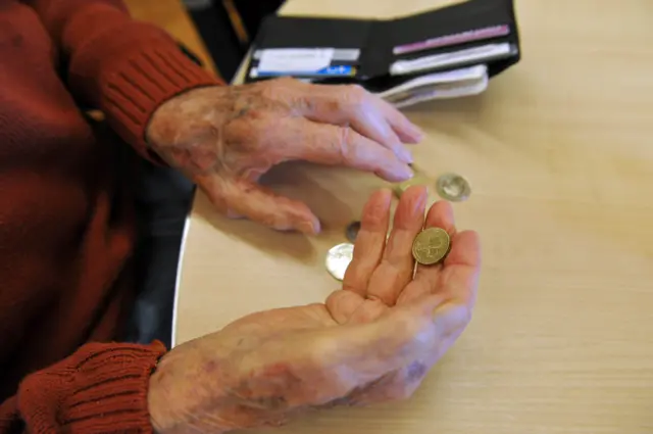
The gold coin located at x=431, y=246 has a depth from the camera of 48.4 cm.
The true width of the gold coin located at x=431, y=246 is 2.3 cm.
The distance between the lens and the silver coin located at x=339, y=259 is 52.1 cm.
